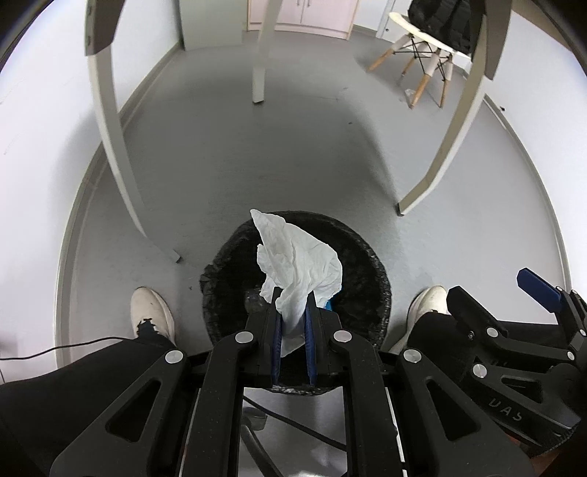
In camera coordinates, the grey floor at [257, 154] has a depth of 26.4 in.
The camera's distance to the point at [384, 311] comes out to 11.3 in.
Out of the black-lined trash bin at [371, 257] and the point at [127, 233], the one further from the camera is the point at [127, 233].
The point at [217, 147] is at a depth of 26.3 in.
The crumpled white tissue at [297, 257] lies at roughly 4.5 in from the camera.
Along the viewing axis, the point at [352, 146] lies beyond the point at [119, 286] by 9.8 in.
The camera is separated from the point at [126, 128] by 26.7 in.
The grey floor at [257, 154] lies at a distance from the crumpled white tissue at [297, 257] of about 24.9 in.
